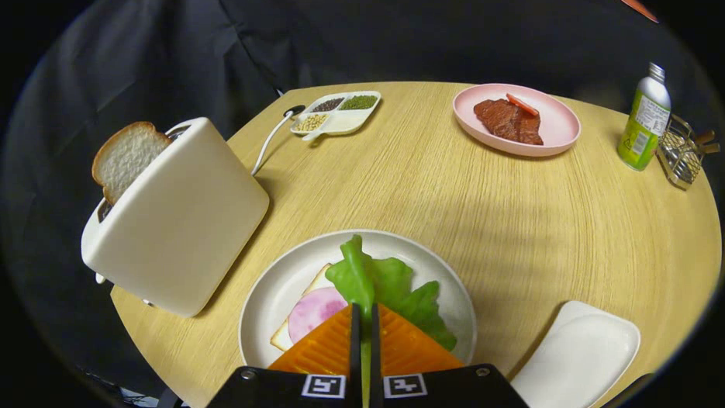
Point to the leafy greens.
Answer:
(385,286)

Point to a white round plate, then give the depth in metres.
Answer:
[267,304], 0.213 metres

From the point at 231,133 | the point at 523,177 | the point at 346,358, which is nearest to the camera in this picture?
the point at 346,358

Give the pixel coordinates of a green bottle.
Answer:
[645, 120]

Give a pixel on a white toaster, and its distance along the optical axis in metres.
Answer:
(182, 219), 0.201 metres

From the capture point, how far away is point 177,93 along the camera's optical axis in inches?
25.29

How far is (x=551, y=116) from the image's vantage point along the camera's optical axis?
297 millimetres

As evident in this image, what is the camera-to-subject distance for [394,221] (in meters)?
0.269

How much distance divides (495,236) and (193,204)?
29.8 cm

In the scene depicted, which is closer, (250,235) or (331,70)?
(250,235)

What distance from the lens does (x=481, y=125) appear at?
33.2cm

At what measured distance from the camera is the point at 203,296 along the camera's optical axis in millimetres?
230

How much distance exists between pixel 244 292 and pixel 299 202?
15.0 centimetres

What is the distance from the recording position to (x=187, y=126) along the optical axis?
0.218 meters

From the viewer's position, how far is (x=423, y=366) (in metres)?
0.078

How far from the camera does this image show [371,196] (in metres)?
0.303

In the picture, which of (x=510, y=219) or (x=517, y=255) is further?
(x=510, y=219)

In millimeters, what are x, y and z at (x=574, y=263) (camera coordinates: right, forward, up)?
(201, 172, -64)

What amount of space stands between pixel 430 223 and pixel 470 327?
0.131 metres

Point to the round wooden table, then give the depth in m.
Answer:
(484,210), 0.246 m

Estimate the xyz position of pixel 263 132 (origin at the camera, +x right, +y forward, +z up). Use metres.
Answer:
(-0.220, 0.514, 0.182)

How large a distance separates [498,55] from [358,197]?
0.492 m

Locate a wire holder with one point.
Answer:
(684,149)
